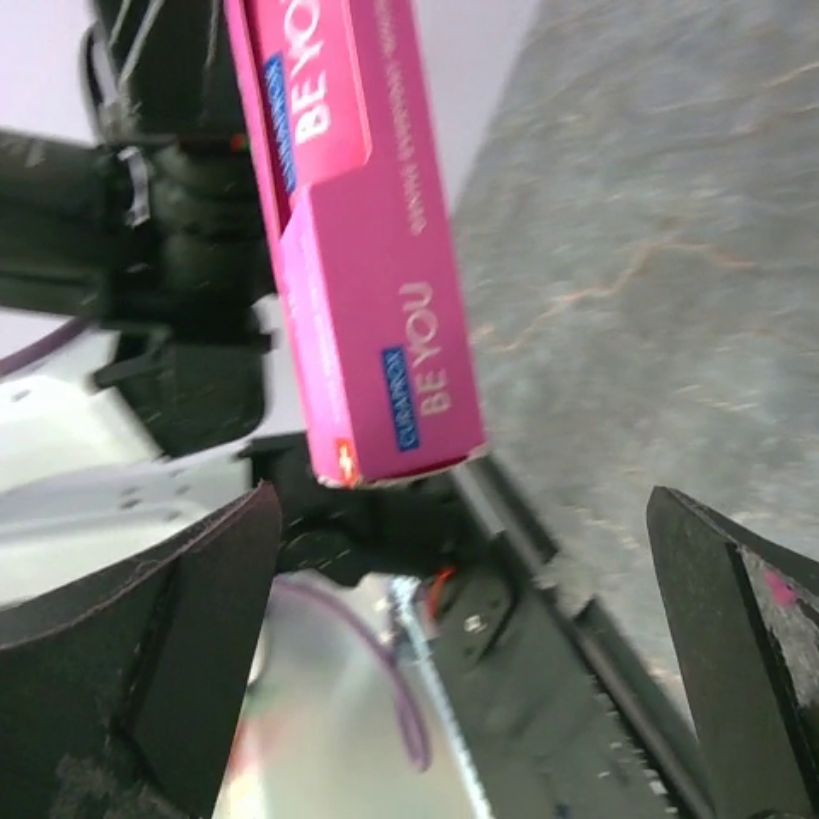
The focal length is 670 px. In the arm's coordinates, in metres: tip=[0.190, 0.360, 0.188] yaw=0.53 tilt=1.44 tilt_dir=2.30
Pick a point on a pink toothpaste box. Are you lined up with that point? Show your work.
Pink toothpaste box: at (330, 69)
Where the gripper would land, going straight down: (464, 504)
Offset right in the image ≈ 0.029 m (measured parallel to the ground, though from here the point appears left of the landing spot)
Offset up in the image ≈ 0.076 m
Image right, in the arm's axes = (cos(yaw), sin(yaw)) = (cos(0.53), sin(0.53)) = (0.863, 0.506)
Image up, in the arm's axes = (-sin(yaw), cos(yaw)) = (-0.506, 0.863)
Move = offset right * image right + offset up * image up = 0.029 * (0.863, 0.506) + 0.076 * (-0.506, 0.863) = (-0.013, 0.080) m
New position = tip + move = (0.190, 0.360) + (-0.013, 0.080) = (0.177, 0.440) m
Length of the move = sqrt((-0.013)^2 + 0.080^2) = 0.081 m
Lined up (within 0.02 m)? 0.081 >= 0.02, so no
